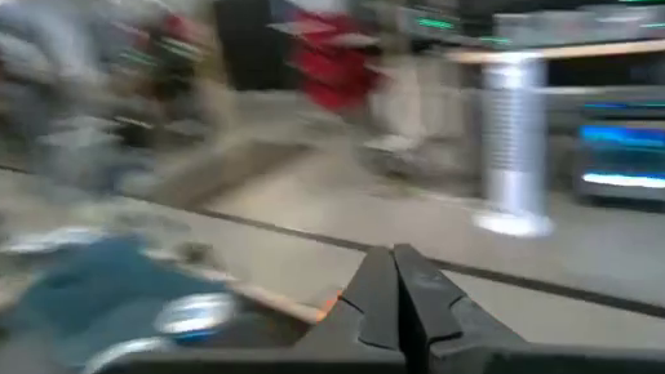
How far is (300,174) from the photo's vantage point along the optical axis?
3365mm

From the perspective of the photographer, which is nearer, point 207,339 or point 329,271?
point 207,339

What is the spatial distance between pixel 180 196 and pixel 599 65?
2981mm

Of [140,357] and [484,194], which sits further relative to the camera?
[484,194]

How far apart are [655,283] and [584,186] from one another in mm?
832

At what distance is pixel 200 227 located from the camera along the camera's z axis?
106.20 inches

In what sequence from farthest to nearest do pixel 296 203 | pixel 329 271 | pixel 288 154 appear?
pixel 288 154 > pixel 296 203 > pixel 329 271

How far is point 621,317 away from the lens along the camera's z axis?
1550mm

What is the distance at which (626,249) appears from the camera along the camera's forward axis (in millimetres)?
1937

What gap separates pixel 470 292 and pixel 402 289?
6.187 feet

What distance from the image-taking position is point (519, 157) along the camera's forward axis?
2.21 meters

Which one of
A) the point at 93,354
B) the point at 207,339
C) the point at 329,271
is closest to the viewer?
the point at 207,339

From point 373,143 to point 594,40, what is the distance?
5.423 ft

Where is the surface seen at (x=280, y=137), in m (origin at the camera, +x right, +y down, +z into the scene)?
(-0.534, -0.517, 4.388)

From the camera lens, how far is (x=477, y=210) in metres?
2.45

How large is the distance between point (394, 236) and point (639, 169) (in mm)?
1505

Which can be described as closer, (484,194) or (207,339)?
(207,339)

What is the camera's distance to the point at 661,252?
1.88m

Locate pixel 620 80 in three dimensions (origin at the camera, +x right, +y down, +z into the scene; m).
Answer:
(1.716, -0.635, 2.430)

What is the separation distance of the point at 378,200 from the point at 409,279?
2.68 m

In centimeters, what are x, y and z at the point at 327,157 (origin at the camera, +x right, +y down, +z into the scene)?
(-4.1, -25.1, 364.9)

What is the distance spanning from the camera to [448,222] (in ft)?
7.84

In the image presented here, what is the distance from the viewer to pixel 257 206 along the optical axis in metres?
2.87
